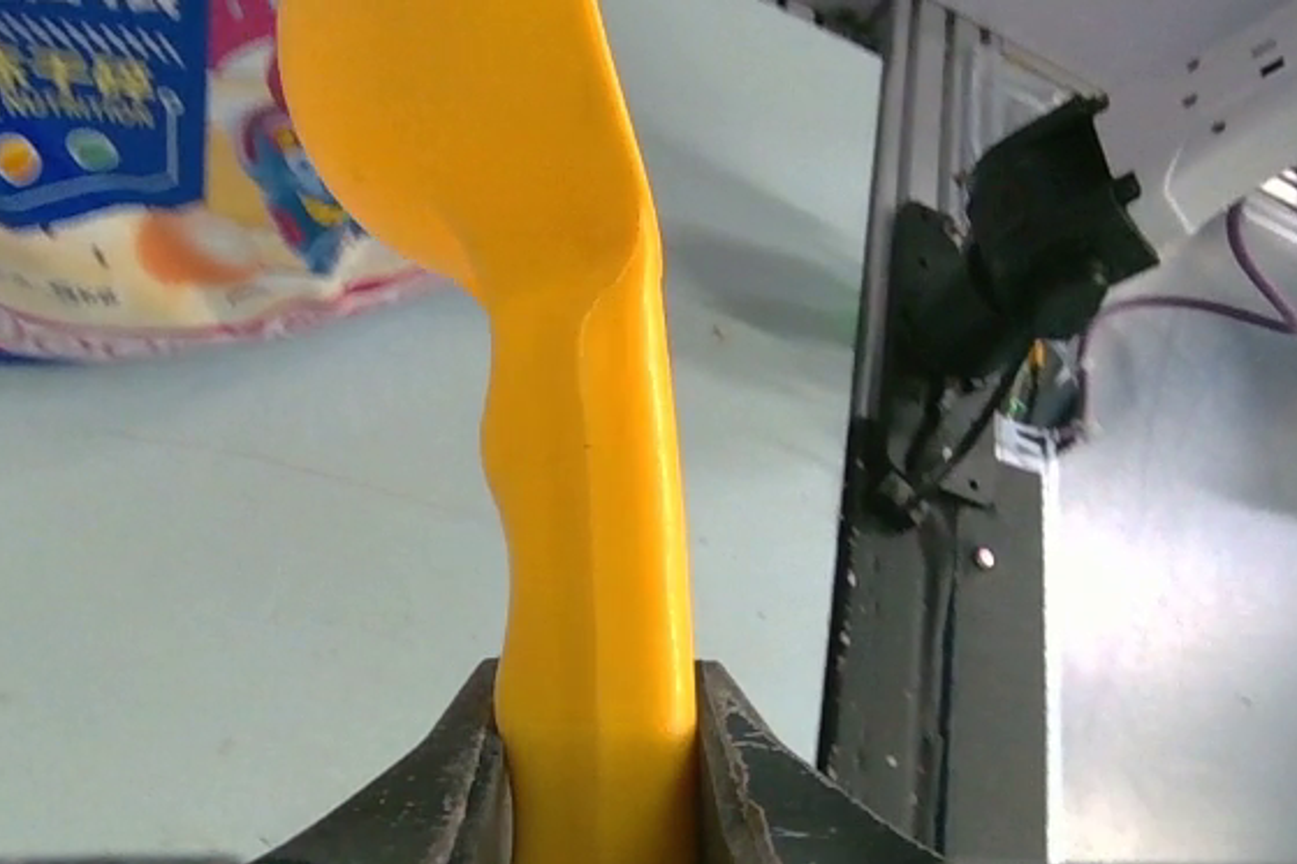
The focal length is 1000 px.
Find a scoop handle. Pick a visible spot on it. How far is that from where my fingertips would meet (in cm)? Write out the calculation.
Where the fingertips would meet: pixel (611, 678), depth ≈ 14.9 cm
Scoop handle: pixel (596, 665), depth ≈ 10.8 cm
Forward = object depth - fingertip depth = 10.8 - 14.9 = -4.1 cm
Right of the fingertips ≈ -0.1 cm
Down from the fingertips ≈ -0.6 cm
Distance = √(forward² + right² + down²) = √((-4.1)² + (-0.1)² + (-0.6)²) = 4.1 cm
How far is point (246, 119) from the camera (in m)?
0.27
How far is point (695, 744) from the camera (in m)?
0.11
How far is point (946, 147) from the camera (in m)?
0.66
